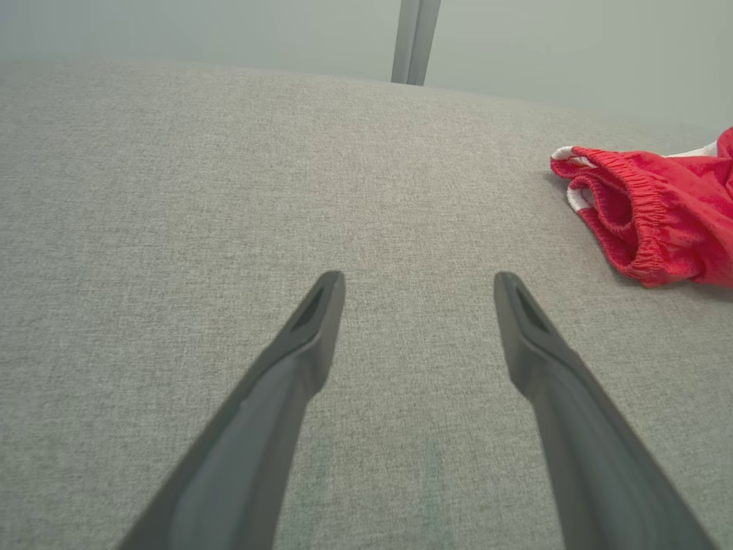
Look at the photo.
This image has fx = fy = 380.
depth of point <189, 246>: 22 centimeters
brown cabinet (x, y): not in this picture
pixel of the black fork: not in this picture
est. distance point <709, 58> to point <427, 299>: 102 centimeters
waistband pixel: <640, 221>
